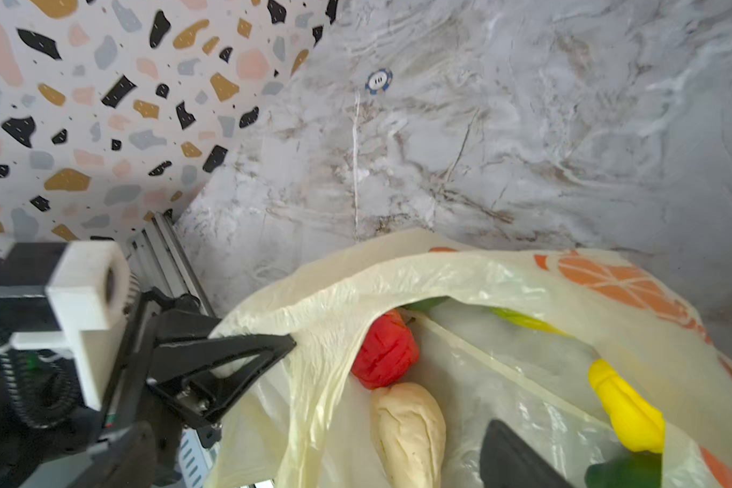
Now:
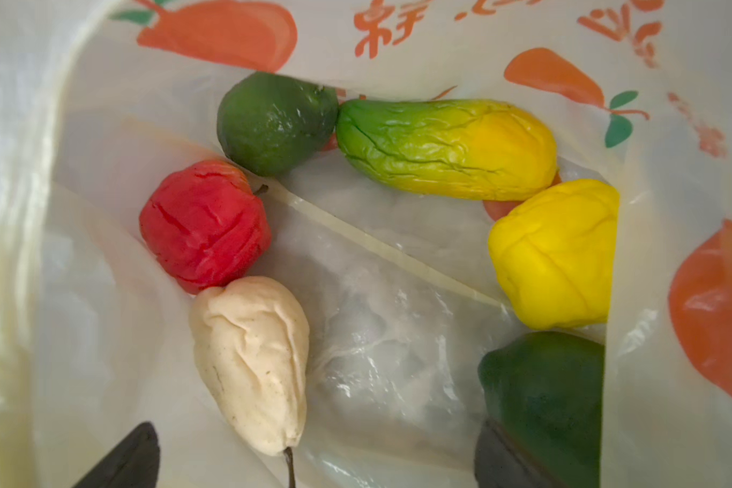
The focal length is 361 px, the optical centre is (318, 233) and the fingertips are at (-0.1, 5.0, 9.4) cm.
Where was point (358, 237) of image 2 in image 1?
[486, 359]
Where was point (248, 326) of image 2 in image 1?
[402, 420]
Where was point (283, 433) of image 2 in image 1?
out of view
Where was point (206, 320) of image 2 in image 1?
[377, 410]
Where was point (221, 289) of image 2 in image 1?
[387, 391]
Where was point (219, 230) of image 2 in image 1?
[385, 350]
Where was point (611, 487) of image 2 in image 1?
out of view
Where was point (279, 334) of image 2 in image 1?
[421, 429]
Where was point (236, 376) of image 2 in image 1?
[394, 451]
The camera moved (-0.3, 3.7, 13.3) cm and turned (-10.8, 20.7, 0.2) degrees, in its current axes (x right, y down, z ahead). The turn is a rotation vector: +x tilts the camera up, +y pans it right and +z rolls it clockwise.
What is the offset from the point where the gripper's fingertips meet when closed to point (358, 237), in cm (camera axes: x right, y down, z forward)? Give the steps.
Match in image 1: (486, 359)
Lens distortion: small, but non-square pixels can throw off triangulation
Estimated depth ≈ 23.8 cm
Right of the camera = (x - centre x) * depth / focal length = (358 - 318) * 23.8 / 361 = 2.6 cm
Down from the camera = (y - centre y) * depth / focal length = (237 - 233) * 23.8 / 361 = 0.3 cm
Offset = (right, down, depth) - fingertips = (2.6, 0.3, 23.8) - (-0.1, 5.0, 9.4) = (2.7, -4.7, 14.4) cm
Between the fingers? no
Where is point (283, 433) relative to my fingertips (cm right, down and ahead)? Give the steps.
Match in image 1: out of view, so can't triangulate
Estimated depth ≈ 17.5 cm
Right of the camera ≈ -1.7 cm
Down from the camera ≈ 9.1 cm
Offset = (right, down, depth) - fingertips = (-1.7, 9.1, 17.5) - (-0.1, 5.0, 9.4) = (-1.6, 4.1, 8.1) cm
Between the fingers? no
